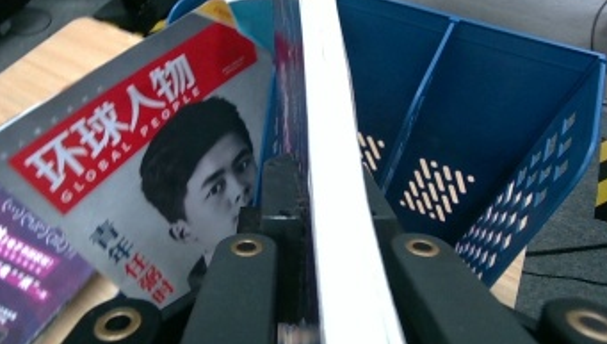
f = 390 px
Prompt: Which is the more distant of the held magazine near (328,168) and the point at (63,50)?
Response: point at (63,50)

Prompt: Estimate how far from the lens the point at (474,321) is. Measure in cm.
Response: 5.6

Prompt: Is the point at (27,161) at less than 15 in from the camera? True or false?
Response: True.

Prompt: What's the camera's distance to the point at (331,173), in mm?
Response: 72

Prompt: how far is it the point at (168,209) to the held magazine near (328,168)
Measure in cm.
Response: 25.3

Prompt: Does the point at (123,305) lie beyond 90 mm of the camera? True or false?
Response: False.

